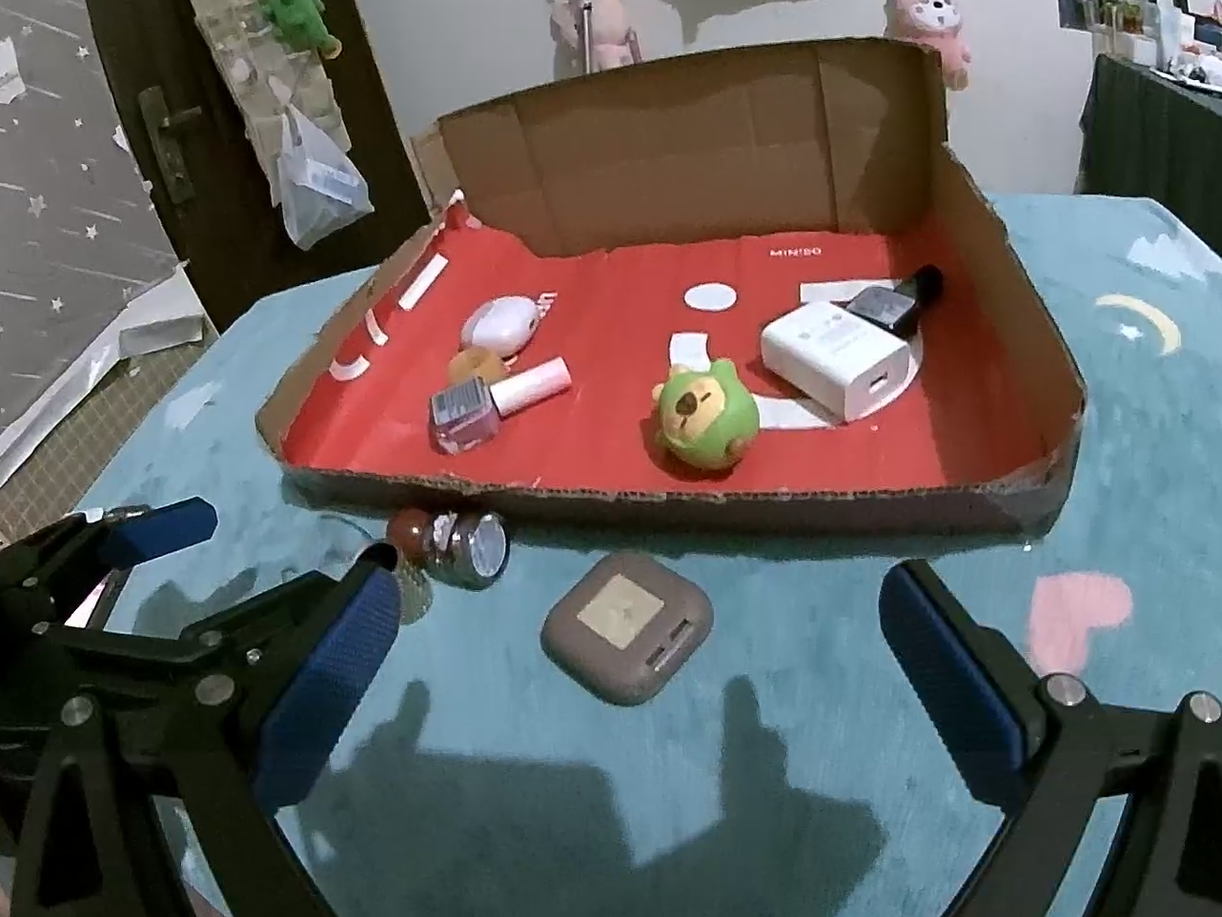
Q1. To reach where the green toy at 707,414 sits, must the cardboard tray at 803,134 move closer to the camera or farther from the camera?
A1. closer

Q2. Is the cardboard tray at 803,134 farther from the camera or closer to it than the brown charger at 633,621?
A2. farther

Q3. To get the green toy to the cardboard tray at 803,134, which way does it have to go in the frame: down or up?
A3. up

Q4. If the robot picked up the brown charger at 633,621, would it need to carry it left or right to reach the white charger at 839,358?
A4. right

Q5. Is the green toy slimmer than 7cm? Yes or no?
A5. Yes

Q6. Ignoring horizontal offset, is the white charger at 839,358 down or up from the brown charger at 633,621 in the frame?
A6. up

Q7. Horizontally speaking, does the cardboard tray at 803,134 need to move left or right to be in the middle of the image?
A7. left

